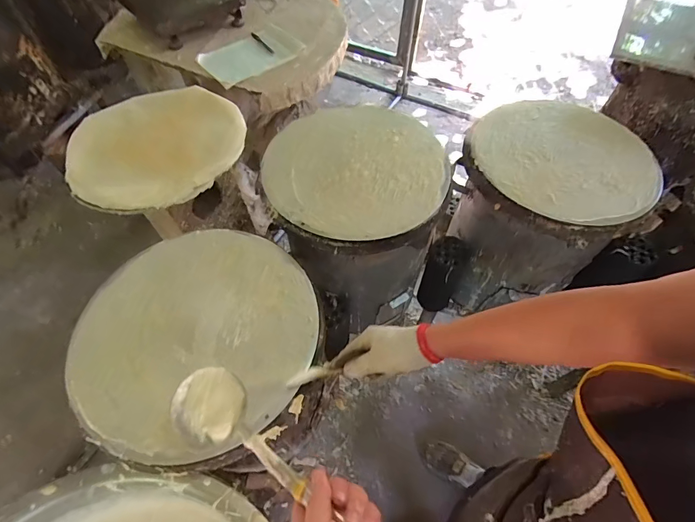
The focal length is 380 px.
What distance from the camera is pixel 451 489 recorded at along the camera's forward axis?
3.818 feet

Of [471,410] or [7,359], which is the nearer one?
[471,410]

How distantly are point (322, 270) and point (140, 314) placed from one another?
36.3cm

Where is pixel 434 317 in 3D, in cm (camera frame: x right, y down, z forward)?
(30.5, 19.7, 132.0)

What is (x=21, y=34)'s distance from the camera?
164.7 centimetres

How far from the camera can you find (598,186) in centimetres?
77.8

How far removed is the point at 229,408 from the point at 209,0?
1.359 meters

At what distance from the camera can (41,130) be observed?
1.733 m

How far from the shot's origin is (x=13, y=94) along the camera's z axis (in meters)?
1.637

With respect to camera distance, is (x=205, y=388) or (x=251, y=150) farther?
(x=251, y=150)

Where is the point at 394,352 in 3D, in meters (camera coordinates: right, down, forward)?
(0.063, 0.123, 0.508)

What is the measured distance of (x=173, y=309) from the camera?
62.1cm

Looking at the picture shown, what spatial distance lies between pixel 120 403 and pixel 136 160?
1.626ft

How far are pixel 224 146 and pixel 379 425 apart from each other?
3.390ft

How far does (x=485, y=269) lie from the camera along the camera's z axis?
99.1 centimetres

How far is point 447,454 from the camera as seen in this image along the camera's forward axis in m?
1.214

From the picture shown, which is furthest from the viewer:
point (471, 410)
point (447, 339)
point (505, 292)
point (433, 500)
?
point (471, 410)

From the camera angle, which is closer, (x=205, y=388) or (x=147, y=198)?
(x=205, y=388)

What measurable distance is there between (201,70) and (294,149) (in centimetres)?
65.0

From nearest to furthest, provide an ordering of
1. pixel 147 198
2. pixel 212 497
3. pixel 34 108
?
pixel 212 497 → pixel 147 198 → pixel 34 108

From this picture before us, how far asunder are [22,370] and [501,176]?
186.4cm

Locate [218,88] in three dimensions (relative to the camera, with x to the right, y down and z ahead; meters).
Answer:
(-0.428, -0.571, 1.252)

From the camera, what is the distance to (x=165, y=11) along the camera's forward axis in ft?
4.251
